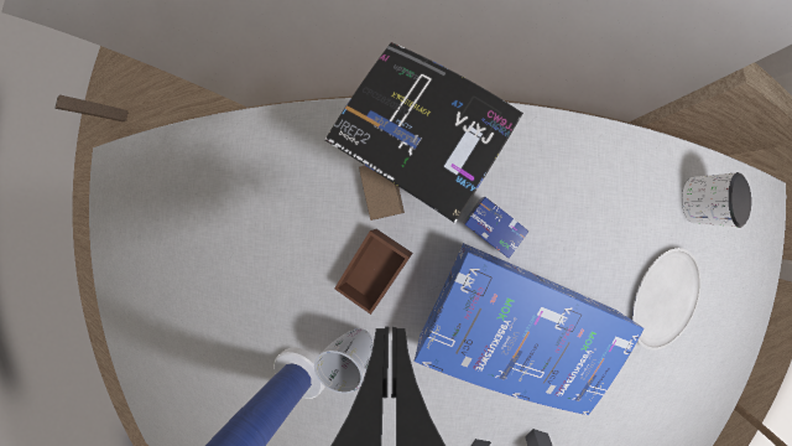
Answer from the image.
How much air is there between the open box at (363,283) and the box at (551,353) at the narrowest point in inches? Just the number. 2
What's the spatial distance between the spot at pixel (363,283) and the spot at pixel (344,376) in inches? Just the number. 5
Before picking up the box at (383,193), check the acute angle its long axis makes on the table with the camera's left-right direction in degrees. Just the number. 77
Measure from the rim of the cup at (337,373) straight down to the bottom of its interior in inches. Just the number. 3
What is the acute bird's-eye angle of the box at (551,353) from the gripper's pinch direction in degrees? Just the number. 21
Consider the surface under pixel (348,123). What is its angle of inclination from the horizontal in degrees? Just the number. 0
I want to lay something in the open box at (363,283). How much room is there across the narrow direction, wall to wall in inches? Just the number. 2
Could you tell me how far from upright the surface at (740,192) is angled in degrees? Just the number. 90
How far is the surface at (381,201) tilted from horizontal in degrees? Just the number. 0
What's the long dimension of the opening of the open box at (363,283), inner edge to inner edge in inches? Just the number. 3
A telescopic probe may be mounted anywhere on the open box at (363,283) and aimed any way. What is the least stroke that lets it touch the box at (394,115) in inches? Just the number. 3
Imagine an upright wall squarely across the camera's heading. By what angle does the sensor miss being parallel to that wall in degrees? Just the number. 80
